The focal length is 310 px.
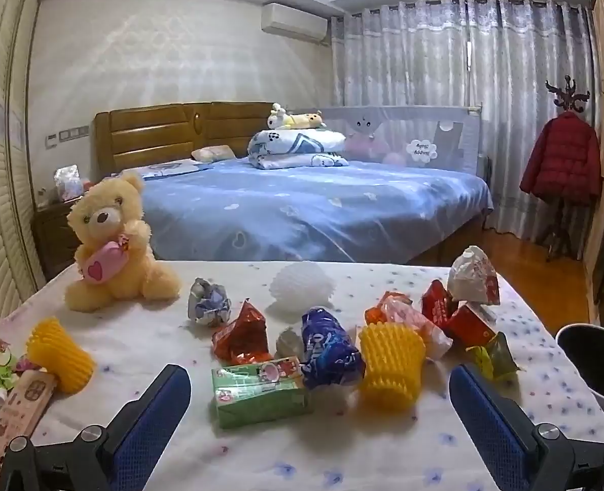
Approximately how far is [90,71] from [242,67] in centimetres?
139.8

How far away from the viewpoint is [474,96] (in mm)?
2174

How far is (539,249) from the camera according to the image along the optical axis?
6.481 ft

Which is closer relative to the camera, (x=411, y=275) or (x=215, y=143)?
(x=411, y=275)

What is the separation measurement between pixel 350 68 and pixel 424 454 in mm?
3500

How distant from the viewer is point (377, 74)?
9.179ft

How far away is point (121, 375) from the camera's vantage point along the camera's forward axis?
11.18 inches

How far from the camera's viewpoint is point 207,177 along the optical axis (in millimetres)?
1677

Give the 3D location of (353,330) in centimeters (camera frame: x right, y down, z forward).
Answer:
(5.6, 9.1, 32.7)

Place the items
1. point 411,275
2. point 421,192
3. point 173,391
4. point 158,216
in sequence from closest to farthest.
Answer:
point 173,391 < point 411,275 < point 158,216 < point 421,192

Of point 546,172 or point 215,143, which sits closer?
point 546,172

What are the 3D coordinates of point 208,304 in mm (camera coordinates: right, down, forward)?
(-118, 71, 376)

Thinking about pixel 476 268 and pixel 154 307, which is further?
pixel 154 307

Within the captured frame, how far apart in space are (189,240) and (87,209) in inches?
13.29

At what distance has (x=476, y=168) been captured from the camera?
1.771m

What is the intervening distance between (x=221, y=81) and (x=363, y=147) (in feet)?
4.581

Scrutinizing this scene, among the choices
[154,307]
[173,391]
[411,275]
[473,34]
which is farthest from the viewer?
[473,34]

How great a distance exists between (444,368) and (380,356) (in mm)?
97

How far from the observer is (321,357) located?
229mm

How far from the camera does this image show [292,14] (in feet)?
8.440

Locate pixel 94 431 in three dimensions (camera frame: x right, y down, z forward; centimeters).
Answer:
(-5.9, 4.9, 6.1)

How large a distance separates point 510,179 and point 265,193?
2.271 m

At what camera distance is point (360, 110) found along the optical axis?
7.599 ft
